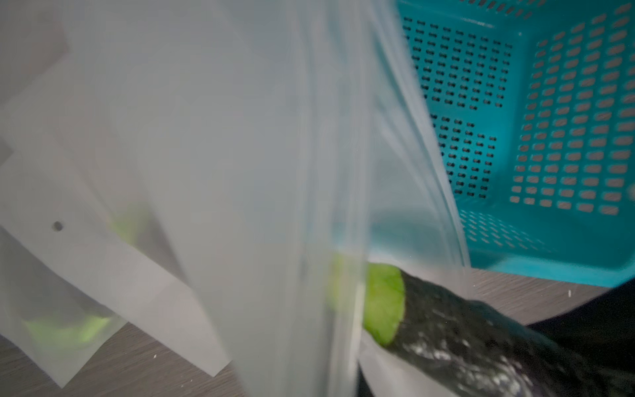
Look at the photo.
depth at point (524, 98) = 9.7 inches.
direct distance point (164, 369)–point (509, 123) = 17.9 inches.
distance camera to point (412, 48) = 9.6 inches.
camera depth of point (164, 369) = 9.2 inches.
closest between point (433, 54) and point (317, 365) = Point (317, 365).
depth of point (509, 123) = 10.0 inches.
